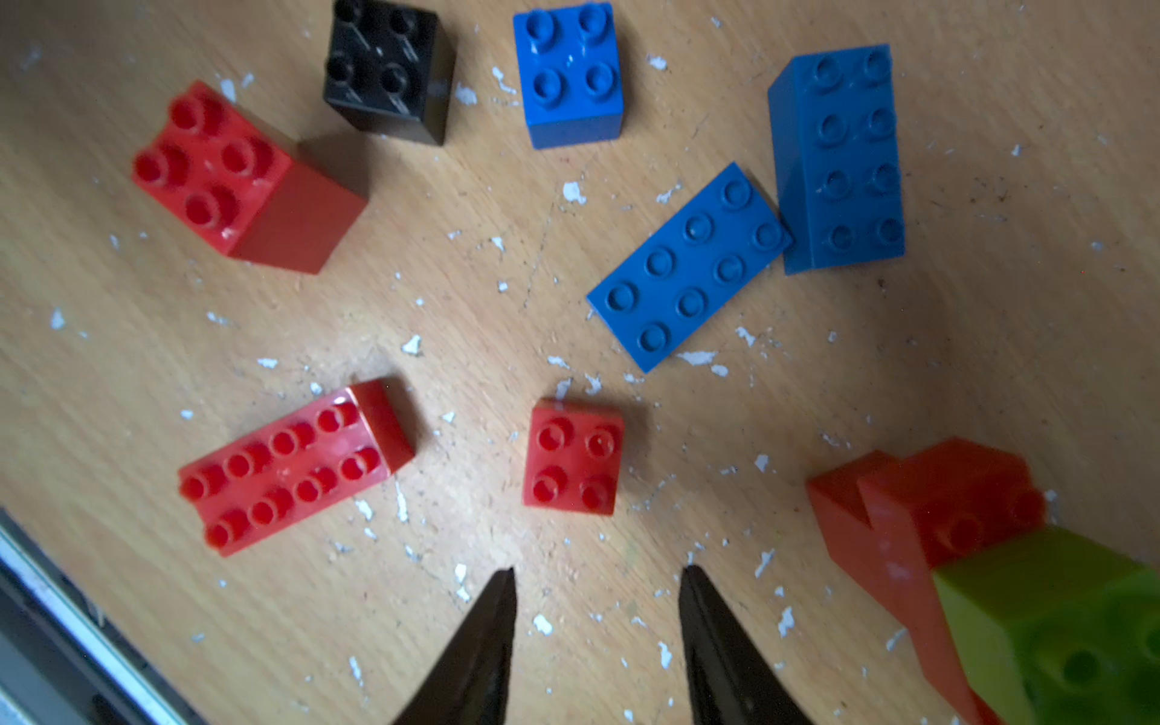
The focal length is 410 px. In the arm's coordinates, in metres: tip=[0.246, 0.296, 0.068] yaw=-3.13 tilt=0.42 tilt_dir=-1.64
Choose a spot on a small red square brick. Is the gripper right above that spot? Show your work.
Small red square brick: at (571, 457)
Spot straight below the gripper: (584, 520)
Gap right in the image: about -0.004 m
Gap up in the image: about 0.020 m
Image right, in the arm's axes = (cos(yaw), sin(yaw)) = (cos(-3.13), sin(-3.13)) = (-1.000, -0.012)
Image up, in the arm's axes = (-sin(yaw), cos(yaw)) = (0.012, -1.000)
Move = gap right * image right + gap up * image up = -0.004 * (-1.000, -0.012) + 0.020 * (0.012, -1.000) = (0.004, -0.020) m
New position = tip + move = (0.246, 0.296) + (0.004, -0.020) = (0.250, 0.276) m
Distance to move = sqrt(0.004^2 + (-0.020)^2) = 0.02040 m
Lined up (within 0.02 m)? 0.02040 >= 0.02, so no
